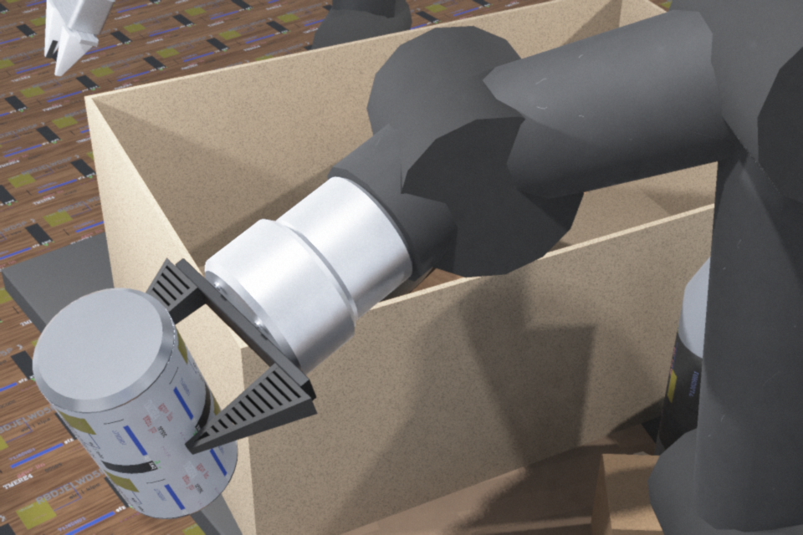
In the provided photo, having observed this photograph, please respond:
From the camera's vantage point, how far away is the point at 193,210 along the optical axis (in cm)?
122.6

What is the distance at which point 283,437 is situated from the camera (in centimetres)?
88.8

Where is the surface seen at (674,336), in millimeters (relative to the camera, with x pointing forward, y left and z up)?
(1041, -234, -59)

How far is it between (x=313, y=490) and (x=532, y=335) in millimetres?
208

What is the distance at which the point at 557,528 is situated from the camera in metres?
0.985

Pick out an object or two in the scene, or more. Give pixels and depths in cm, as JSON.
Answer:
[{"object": "can", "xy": [134, 400], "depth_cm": 53.4}]

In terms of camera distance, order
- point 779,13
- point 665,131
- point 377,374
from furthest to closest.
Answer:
point 377,374
point 665,131
point 779,13

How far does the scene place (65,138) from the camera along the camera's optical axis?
10.939 ft

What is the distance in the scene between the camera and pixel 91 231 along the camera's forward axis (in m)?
2.970

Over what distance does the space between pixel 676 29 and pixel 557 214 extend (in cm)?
12.2

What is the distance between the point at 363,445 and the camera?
0.933 meters

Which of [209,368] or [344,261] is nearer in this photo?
[344,261]

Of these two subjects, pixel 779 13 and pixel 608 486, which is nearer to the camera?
pixel 779 13

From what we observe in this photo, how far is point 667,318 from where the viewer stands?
1.023m

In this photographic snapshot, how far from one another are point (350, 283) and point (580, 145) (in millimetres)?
131

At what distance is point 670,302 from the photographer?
1013 mm

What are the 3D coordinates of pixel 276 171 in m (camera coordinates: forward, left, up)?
(1.247, 0.128, 0.098)

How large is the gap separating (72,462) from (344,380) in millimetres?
1589
